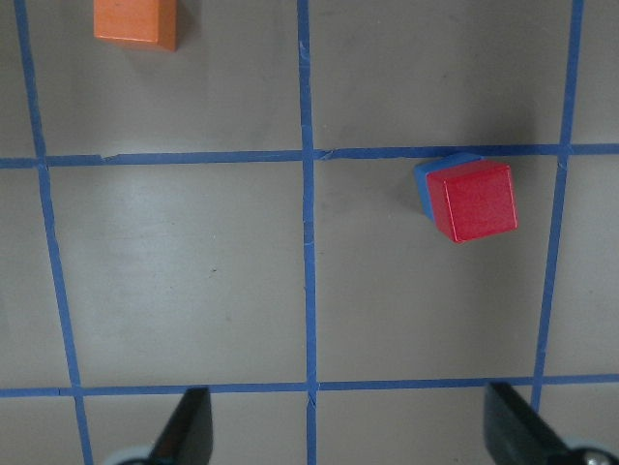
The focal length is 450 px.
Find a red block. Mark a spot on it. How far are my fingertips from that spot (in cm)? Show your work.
Where the fingertips would meet: at (344, 395), depth: about 16.0 cm
Red block: at (471, 194), depth: about 32.8 cm
Ahead = object depth - fingertip depth = 32.8 - 16.0 = 16.8 cm
Right of the fingertips: about 10.5 cm
Down from the fingertips: about -8.7 cm
Straight-line distance = sqrt(ahead^2 + right^2 + down^2) = sqrt(16.8^2 + 10.5^2 + (-8.7)^2) = 21.6 cm
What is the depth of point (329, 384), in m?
0.473
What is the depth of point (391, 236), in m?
0.435
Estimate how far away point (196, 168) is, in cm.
41.7
